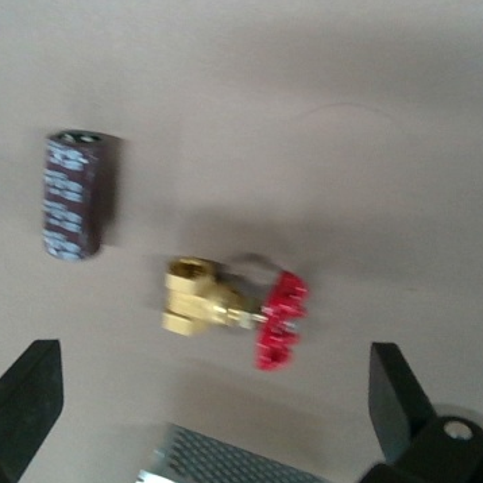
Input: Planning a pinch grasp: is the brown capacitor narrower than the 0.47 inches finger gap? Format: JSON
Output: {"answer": false}
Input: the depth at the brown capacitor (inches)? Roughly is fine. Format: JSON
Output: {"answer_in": 10}
